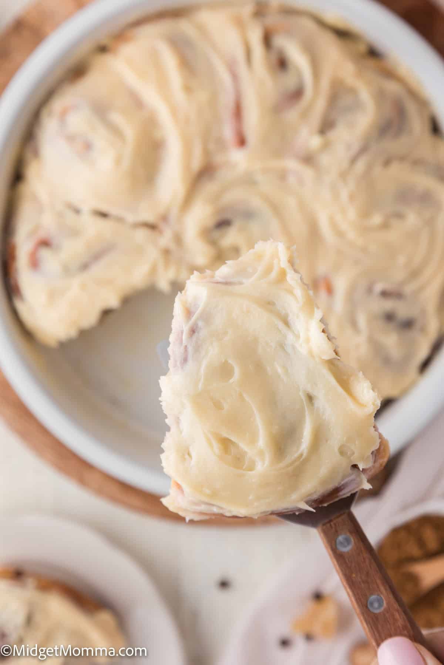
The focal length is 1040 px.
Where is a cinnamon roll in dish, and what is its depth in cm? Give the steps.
Location: (262, 396)
Endpoints: (236, 261), (284, 510)
Size in pixels = sqrt((284 - 236)**2 + (510 - 261)**2) = 254 px
Real size ~ 9.5 cm
Distance = focal length * real size / size in pixels = 1040 * 9.5 / 254 = 38.9 cm
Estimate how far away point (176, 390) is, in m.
0.387
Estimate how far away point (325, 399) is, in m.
0.383
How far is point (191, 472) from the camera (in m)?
0.387
